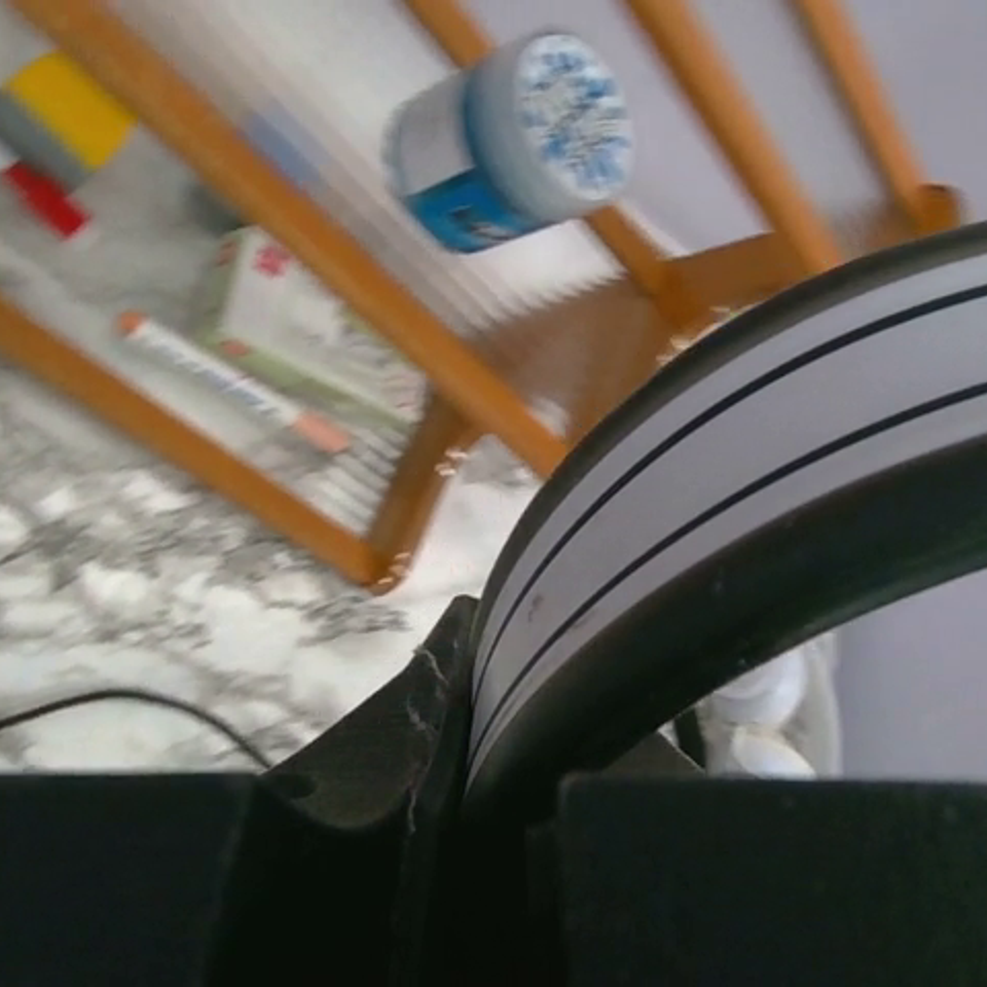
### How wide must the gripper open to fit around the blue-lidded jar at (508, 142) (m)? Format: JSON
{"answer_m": 0.06}

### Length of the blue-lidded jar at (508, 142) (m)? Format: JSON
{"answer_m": 0.10}

